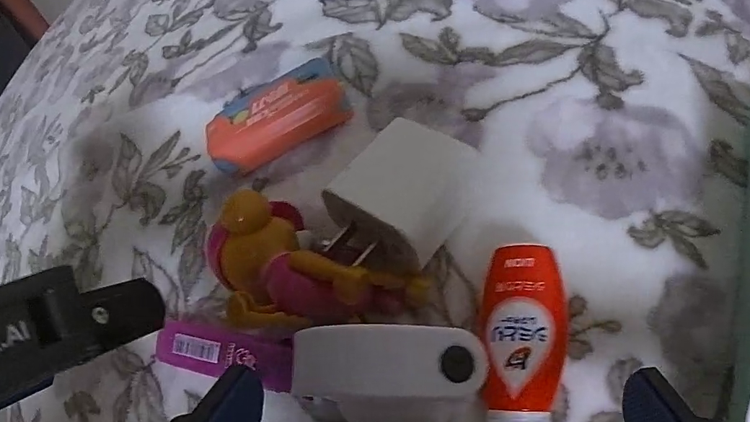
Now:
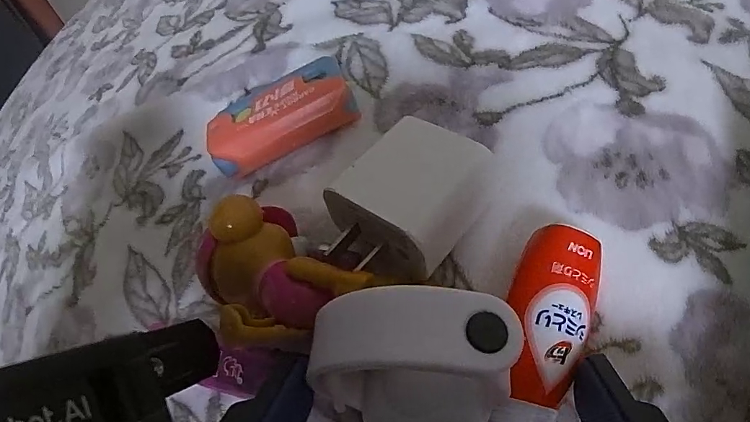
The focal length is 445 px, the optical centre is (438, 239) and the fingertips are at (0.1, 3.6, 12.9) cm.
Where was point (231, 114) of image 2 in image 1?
[229, 116]
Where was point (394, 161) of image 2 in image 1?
[387, 164]
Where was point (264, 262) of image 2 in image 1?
[270, 254]
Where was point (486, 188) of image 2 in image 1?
[474, 185]
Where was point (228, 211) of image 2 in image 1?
[240, 204]
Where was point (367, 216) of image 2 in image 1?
[363, 215]
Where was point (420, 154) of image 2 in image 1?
[411, 156]
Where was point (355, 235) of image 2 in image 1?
[352, 232]
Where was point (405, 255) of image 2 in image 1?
[399, 250]
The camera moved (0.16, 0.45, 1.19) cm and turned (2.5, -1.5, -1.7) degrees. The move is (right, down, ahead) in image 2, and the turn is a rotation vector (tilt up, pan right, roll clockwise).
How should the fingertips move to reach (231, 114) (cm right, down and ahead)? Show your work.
In image 1: (229, 116)
Lens distortion: too large to triangulate
Depth ≈ 18.3 cm
Right of the camera ≈ -9.5 cm
Down from the camera ≈ -5.8 cm
Offset = (right, down, depth) - fingertips = (-9.5, -5.8, 18.3) - (0.1, 3.6, 12.9) = (-9.6, -9.4, 5.4) cm
If I closed now, would that point be between the fingertips? no
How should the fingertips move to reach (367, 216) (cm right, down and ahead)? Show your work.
In image 1: (363, 215)
Lens distortion: small
Corrected for the turn = (363, 215) rotated by (-2.5, 1.5, 1.7) degrees = (375, 232)
Parallax in y = 232 - 216 = 16 px
Pixels from centre = 232 - 239 = -7 px
Depth = (focal length * move down - pixels from centre * move ahead) / parallax = (445 * 0.45 - (-7) * 1.19) / 16 = (200.25 - (-8.33)) / 16 = 208.58 / 16 = 13.0 cm
Right of the camera = (x - centre x) * depth / focal length = (367 - 438) * 13.0 / 445 = -2.1 cm
Down from the camera = (y - centre y) * depth / focal length = (216 - 239) * 13.0 / 445 = -0.7 cm
Offset = (right, down, depth) - fingertips = (-2.1, -0.7, 13.0) - (0.1, 3.6, 12.9) = (-2.2, -4.3, 0.1) cm
If I closed now, would that point be between the fingertips? no
